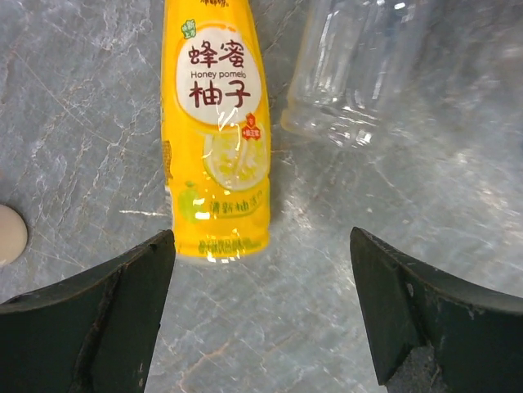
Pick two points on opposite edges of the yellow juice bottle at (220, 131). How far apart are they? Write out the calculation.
Actual span ≈ 6.6 cm
Endpoints: (162, 131), (270, 131)
Span in the image = 270 − 162 = 108 px
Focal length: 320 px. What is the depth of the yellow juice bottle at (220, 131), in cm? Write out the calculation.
Depth = focal length × actual span / span in the image = 320 × 6.6 / 108 = 19.6 cm
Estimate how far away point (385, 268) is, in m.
0.10
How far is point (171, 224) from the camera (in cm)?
26.9
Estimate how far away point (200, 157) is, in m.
0.18
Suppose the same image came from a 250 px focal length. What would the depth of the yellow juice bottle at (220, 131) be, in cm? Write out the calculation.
Depth = focal length × actual span / span in the image = 250 × 6.6 / 108 = 15.3 cm
